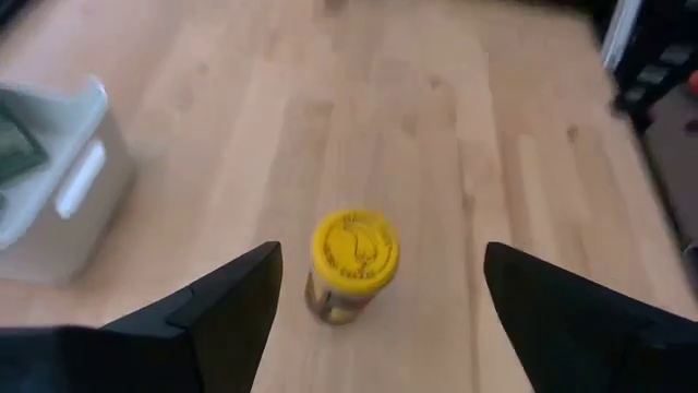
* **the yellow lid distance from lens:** 7.6 inches
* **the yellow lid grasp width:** 1.8 inches
